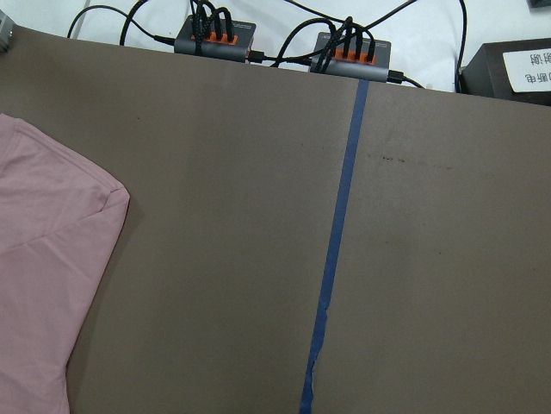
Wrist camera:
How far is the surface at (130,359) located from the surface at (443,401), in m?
Straight line: 0.266 m.
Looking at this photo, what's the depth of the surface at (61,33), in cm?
Roughly 54.9 cm from the viewpoint.
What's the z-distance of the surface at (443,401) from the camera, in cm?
The depth is 32.5 cm.
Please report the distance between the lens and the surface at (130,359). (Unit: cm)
Its depth is about 34.6 cm.
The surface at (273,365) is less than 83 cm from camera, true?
Yes
